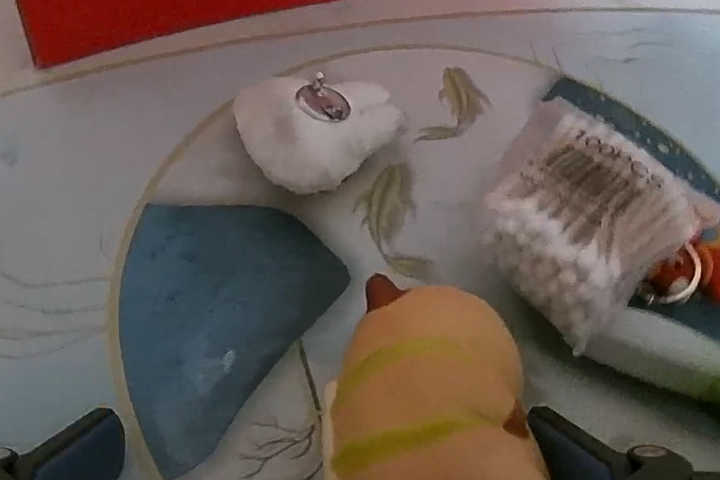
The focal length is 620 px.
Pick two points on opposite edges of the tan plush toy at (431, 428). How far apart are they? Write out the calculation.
Actual span ≈ 4.0 cm
Edge pixels: (325, 462), (518, 401)
Span in pixels = √((518 − 325)² + (462 − 401)²) = 202 px
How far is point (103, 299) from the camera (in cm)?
17.7
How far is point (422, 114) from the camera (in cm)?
23.2
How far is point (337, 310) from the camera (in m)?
0.180
